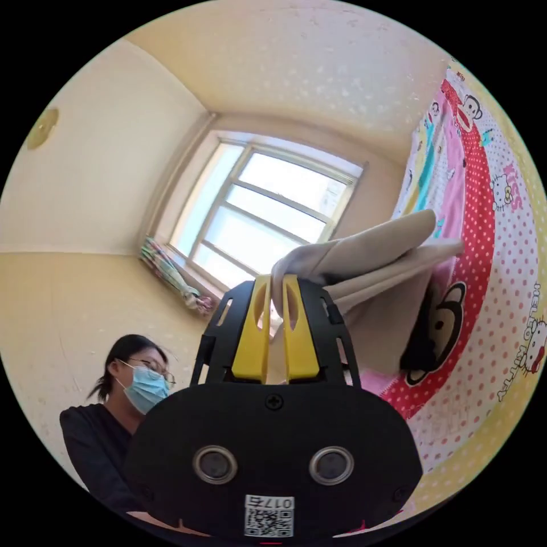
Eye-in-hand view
**Of the spot at pixel x=363, y=171 and the spot at pixel x=257, y=216, is the latter farther from the camera?**
Yes.

**Tell me the distance between the camera and the spot at pixel x=321, y=350. Use a full sentence.**
In camera coordinates, the spot at pixel x=321, y=350 has a depth of 0.07 m.

**Next, the distance between the spot at pixel x=239, y=248 and the spot at pixel x=363, y=171. Use a full sentence.**
As the crow flies, the spot at pixel x=239, y=248 to the spot at pixel x=363, y=171 is 1.48 m.

**Does the spot at pixel x=372, y=187 or the spot at pixel x=239, y=248 sit farther from the camera? Use a full sentence.**
Between the spot at pixel x=372, y=187 and the spot at pixel x=239, y=248, the greater distance from the camera belongs to the spot at pixel x=239, y=248.

